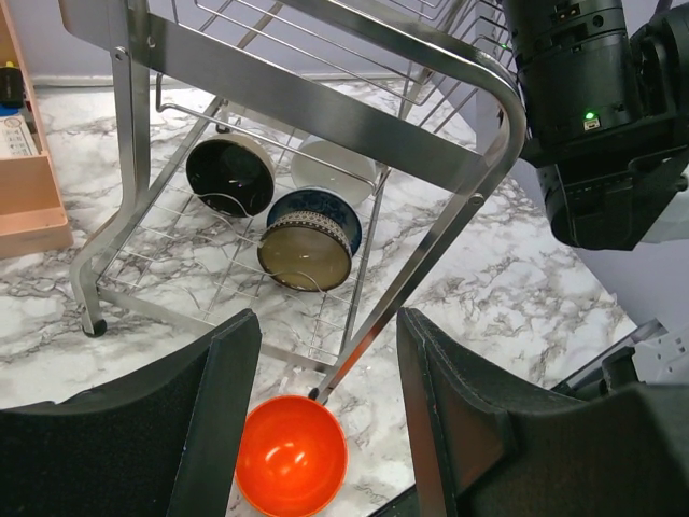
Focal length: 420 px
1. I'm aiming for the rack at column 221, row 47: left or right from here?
Left.
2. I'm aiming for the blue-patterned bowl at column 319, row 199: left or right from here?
Left.
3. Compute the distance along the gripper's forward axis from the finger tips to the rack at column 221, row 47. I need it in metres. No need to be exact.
~0.13 metres.
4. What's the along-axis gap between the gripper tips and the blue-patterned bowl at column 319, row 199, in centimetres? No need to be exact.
~29 centimetres.
